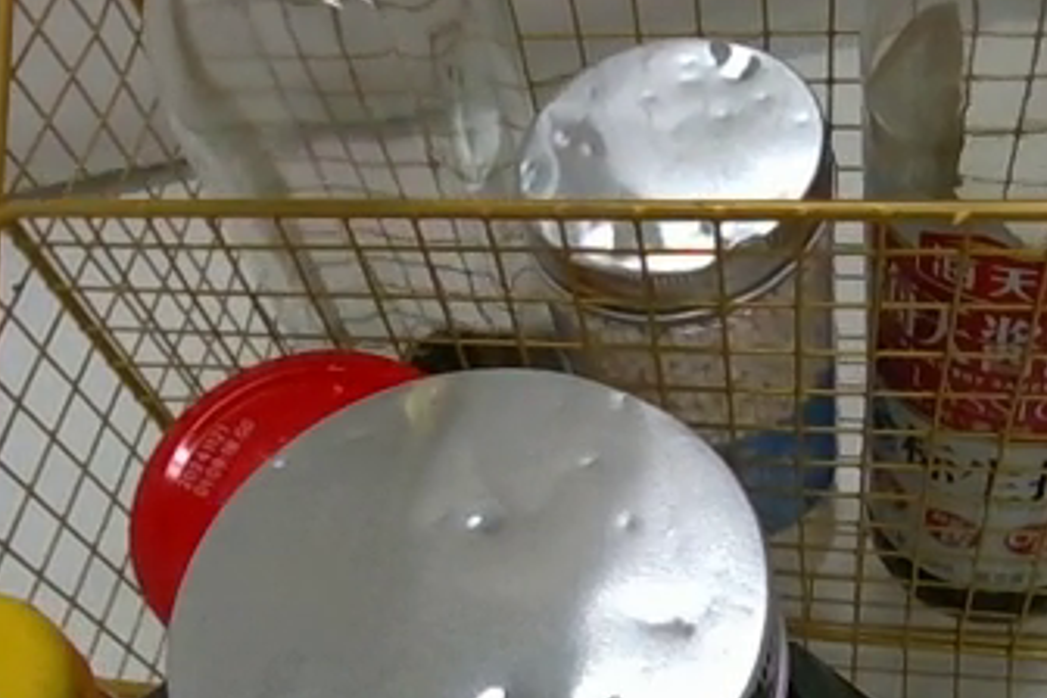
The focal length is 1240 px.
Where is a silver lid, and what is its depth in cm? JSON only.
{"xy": [690, 116], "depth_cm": 22.7}
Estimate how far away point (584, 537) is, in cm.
11.3
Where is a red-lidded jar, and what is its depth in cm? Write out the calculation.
Location: (269, 403)
Opposite edges: (131, 558), (349, 349)
Size in the image = sqrt((349 - 131)^2 + (558 - 349)^2) = 302 px
True size ≈ 5.6 cm
Depth = focal length * true size / size in the image = 1240 * 5.6 / 302 = 23.0 cm
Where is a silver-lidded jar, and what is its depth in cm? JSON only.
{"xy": [475, 637], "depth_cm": 10.9}
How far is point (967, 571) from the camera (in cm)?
29.5
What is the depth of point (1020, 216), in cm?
18.6
